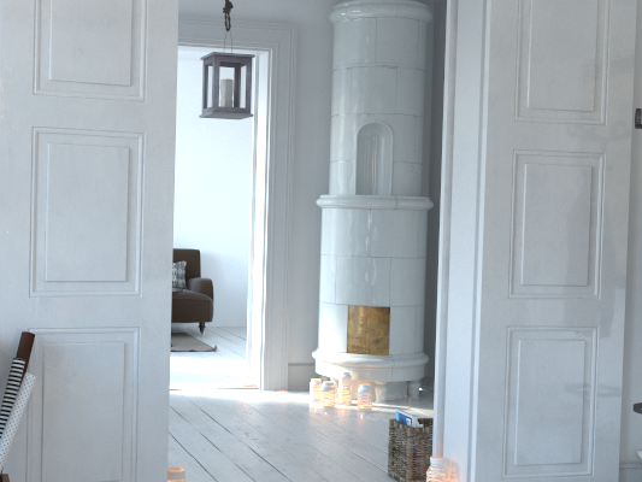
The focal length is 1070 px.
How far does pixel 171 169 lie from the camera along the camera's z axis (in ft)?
13.0

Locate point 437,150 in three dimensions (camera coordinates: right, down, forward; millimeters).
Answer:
(810, -636, 7611)

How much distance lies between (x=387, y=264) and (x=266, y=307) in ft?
3.01

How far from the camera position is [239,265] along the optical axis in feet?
37.4

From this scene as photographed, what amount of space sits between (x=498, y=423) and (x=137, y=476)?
149cm

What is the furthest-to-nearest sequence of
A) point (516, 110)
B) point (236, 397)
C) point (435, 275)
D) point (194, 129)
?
1. point (194, 129)
2. point (435, 275)
3. point (236, 397)
4. point (516, 110)

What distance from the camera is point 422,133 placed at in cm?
719

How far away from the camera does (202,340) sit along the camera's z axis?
1005 cm

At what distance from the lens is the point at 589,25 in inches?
178

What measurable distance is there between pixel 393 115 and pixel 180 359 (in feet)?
9.66

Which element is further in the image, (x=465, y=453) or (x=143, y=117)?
(x=465, y=453)

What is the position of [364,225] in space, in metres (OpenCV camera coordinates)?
(0.27, -0.10, 6.95)

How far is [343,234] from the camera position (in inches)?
276

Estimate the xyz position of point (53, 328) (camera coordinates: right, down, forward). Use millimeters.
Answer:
(-959, 314, 3762)

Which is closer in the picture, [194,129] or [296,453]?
[296,453]

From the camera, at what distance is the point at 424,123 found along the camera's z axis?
7706 mm

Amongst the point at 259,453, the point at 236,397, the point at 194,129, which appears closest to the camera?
the point at 259,453

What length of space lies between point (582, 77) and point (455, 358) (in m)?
1.27

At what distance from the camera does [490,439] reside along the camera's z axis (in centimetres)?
443

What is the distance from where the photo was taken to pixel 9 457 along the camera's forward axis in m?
3.69

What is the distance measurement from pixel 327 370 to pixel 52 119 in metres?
3.73

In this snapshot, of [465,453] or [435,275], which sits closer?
[465,453]

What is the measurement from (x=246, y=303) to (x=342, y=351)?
14.8ft
